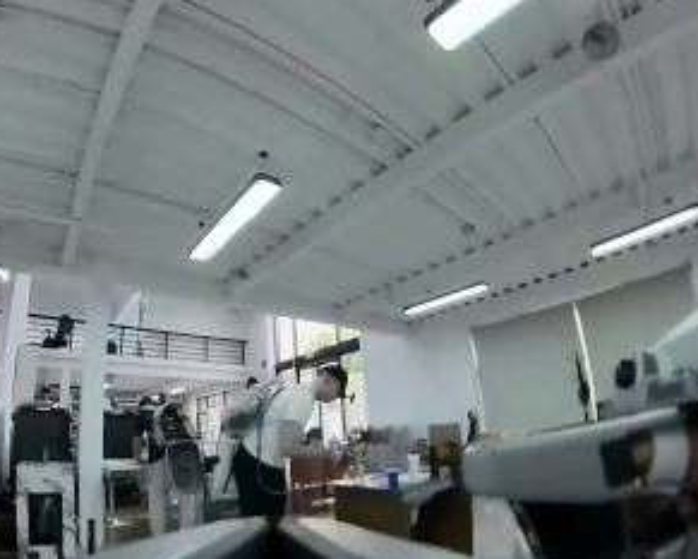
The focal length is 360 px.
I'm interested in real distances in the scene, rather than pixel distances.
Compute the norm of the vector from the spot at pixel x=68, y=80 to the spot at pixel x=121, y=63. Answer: 407 mm.
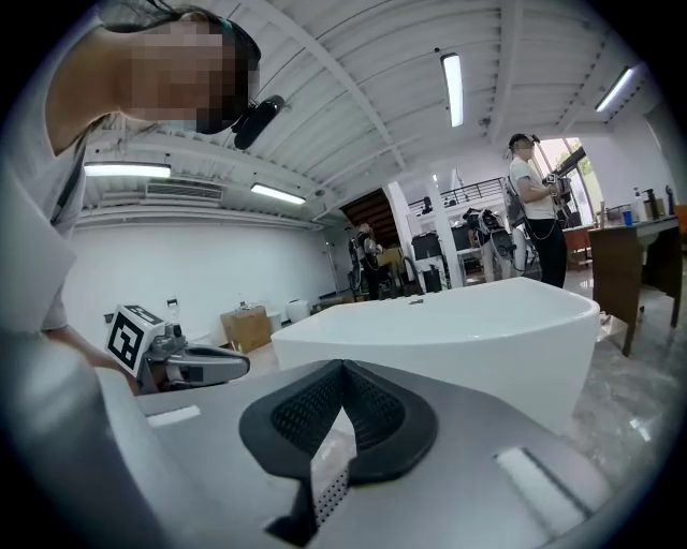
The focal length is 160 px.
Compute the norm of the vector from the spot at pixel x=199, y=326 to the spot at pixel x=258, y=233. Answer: 2299 mm.
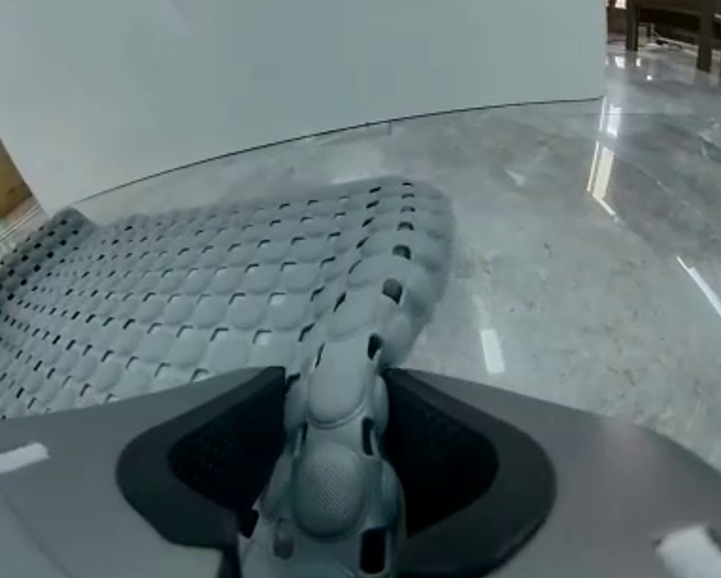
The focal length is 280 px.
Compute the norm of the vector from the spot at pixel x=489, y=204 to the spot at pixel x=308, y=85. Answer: 290 mm.
